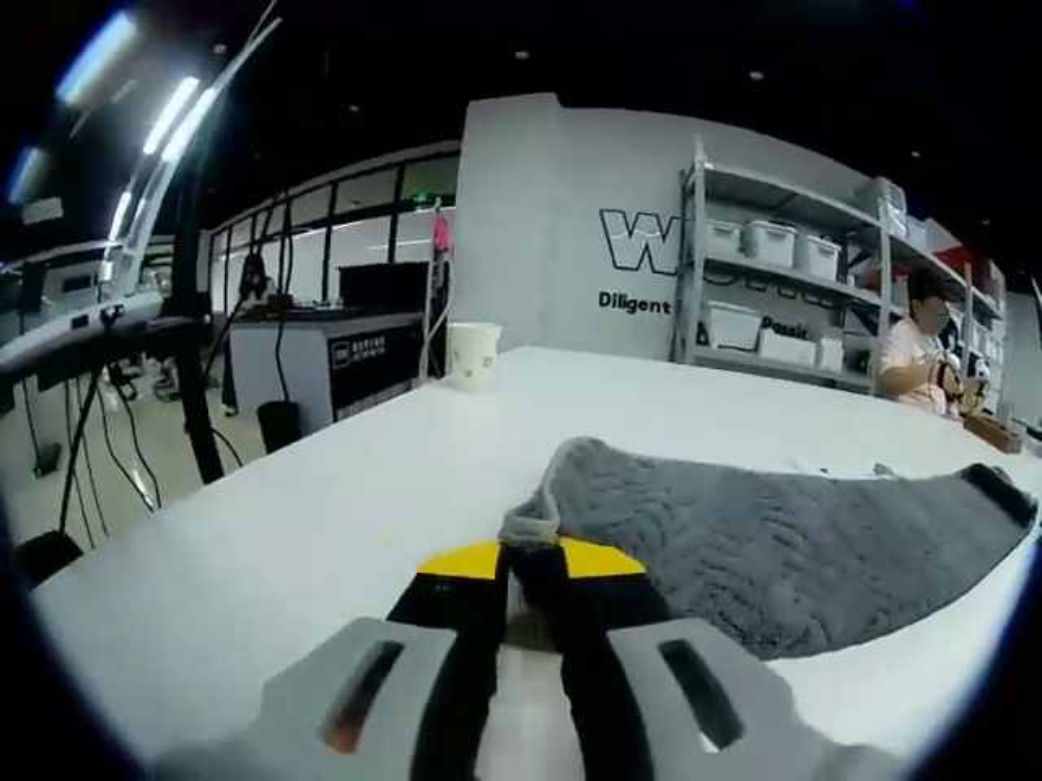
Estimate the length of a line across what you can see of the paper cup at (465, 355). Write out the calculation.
Physical span ≈ 6.5 cm
Edges: (447, 353), (495, 359)
Span in the image = √((495 − 447)² + (359 − 353)²) = 48 px
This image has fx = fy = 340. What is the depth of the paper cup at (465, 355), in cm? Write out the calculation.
Distance = focal length × physical span / span in the image = 340 × 6.5 / 48 = 46.0 cm
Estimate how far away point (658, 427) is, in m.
0.36
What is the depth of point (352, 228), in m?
3.20
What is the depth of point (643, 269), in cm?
230.4
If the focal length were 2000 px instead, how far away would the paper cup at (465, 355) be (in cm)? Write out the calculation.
Distance = focal length × physical span / span in the image = 2000 × 6.5 / 48 = 270.8 cm
